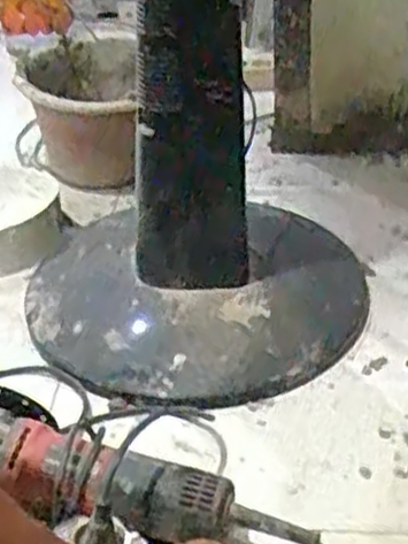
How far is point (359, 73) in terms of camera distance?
119.7 cm

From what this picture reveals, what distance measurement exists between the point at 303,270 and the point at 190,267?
13.7cm

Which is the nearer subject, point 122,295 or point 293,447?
point 293,447

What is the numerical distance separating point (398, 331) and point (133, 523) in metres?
0.385

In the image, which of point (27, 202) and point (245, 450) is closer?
point (245, 450)

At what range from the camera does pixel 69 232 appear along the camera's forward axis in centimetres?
110.3

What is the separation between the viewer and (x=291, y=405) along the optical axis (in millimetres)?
842

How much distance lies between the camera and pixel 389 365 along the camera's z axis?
881 millimetres

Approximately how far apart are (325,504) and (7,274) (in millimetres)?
454

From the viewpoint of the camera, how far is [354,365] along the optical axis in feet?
2.883

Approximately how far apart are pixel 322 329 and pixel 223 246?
0.154m

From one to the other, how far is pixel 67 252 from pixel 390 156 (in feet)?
1.542

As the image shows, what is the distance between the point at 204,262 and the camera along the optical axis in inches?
39.51

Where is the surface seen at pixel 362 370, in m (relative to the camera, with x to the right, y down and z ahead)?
(0.158, 0.098, 0.876)

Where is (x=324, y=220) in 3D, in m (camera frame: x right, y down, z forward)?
(0.156, -0.067, 1.115)

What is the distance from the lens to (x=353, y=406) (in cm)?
84.2

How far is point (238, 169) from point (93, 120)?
255mm

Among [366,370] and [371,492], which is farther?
[366,370]

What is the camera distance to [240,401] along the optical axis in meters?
0.845

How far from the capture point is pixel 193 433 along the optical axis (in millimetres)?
821

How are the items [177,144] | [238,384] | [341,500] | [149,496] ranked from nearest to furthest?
1. [149,496]
2. [341,500]
3. [238,384]
4. [177,144]

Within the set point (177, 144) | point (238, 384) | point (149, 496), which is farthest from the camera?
point (177, 144)

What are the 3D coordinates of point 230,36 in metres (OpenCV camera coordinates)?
(0.026, -0.227, 0.816)
